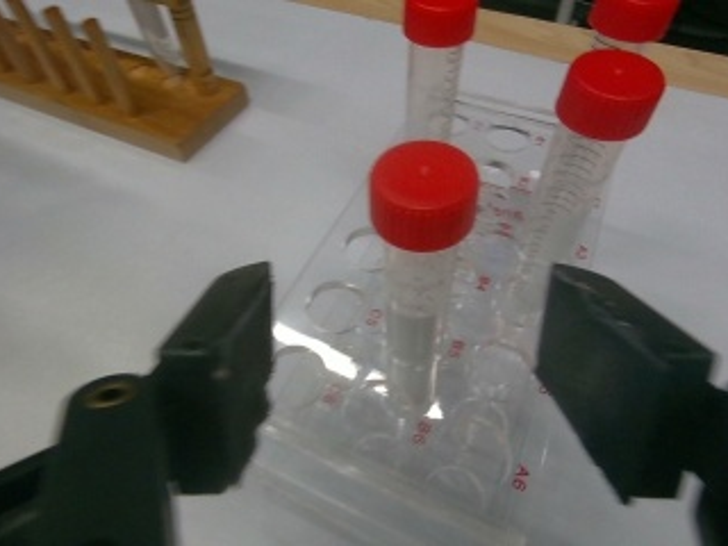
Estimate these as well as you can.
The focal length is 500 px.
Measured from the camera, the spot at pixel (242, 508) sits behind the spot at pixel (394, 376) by 4 cm.
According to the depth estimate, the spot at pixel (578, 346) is 9 cm from the camera.
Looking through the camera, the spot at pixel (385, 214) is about 9 cm away.
